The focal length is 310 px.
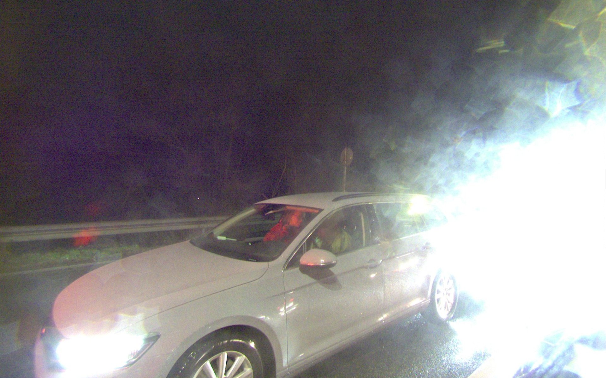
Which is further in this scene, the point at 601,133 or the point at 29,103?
the point at 601,133

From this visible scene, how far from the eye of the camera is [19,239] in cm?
618

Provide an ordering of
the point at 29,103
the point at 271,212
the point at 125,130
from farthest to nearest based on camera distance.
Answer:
the point at 29,103, the point at 125,130, the point at 271,212

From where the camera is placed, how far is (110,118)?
46.2 feet

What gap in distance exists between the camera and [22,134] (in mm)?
21299

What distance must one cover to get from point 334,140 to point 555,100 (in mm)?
36004

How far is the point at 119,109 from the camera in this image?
13926mm

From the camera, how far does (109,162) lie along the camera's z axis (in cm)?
1470

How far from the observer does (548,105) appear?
1652 inches

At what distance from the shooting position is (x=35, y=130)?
907 inches

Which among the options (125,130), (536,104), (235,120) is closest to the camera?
(125,130)

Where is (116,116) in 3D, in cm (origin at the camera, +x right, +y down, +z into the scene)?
(-819, -298, 1408)

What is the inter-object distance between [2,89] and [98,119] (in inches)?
130

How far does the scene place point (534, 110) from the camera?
42.2m

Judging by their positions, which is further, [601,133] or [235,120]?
[601,133]

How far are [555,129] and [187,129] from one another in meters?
39.8

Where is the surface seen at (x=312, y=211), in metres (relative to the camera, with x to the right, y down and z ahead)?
(0.13, 0.24, 3.00)

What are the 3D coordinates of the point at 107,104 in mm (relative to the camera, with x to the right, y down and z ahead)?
(-8128, -3296, 13284)

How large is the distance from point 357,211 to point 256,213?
1078 millimetres

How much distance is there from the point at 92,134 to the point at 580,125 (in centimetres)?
7322

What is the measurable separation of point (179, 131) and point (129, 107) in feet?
7.72

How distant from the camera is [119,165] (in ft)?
44.7

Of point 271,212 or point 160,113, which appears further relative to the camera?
point 160,113
